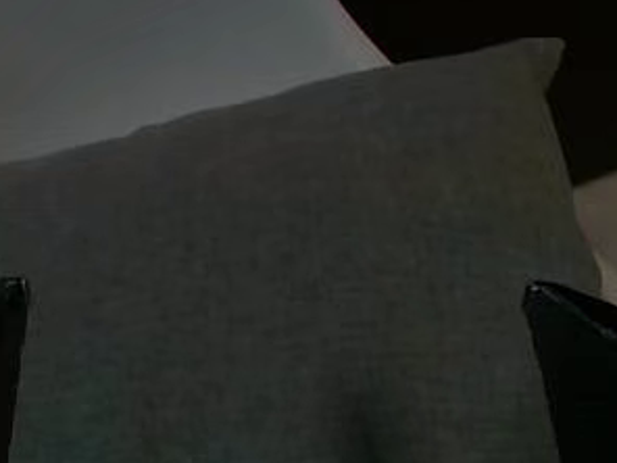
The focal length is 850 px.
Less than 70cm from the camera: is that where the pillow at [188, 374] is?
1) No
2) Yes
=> 2) Yes
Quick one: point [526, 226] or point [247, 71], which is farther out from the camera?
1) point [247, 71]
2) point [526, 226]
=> 1) point [247, 71]
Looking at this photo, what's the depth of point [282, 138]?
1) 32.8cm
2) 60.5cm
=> 1) 32.8cm
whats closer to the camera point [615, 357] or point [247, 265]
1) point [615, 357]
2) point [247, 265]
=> 1) point [615, 357]
